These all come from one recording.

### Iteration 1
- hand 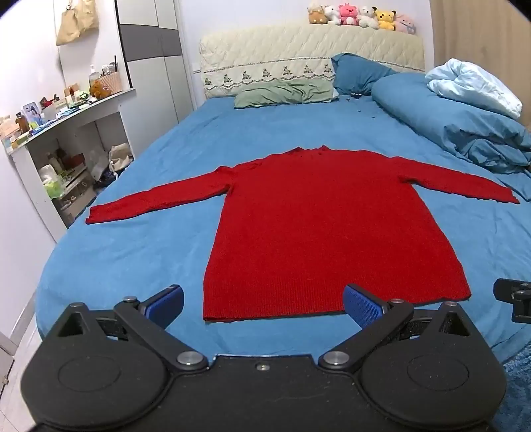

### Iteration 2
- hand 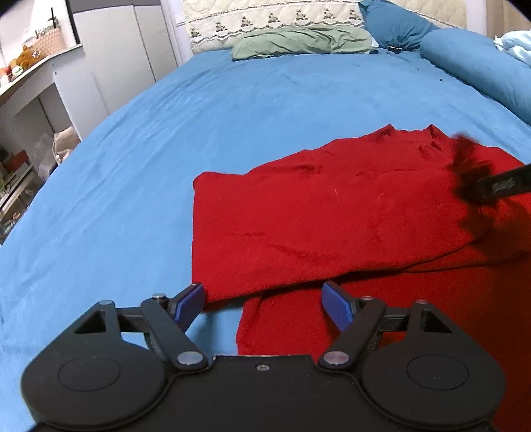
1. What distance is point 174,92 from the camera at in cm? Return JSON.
{"value_cm": 59.1}
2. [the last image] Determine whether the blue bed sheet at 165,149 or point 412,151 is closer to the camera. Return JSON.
{"value": "point 412,151"}
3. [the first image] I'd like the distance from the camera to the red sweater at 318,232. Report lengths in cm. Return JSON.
{"value_cm": 42.5}
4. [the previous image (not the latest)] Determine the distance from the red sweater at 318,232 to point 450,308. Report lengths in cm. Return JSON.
{"value_cm": 34.9}
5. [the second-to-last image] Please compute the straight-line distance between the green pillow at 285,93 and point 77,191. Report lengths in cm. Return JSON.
{"value_cm": 132.5}
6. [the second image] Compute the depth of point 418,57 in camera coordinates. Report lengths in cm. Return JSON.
{"value_cm": 74.8}
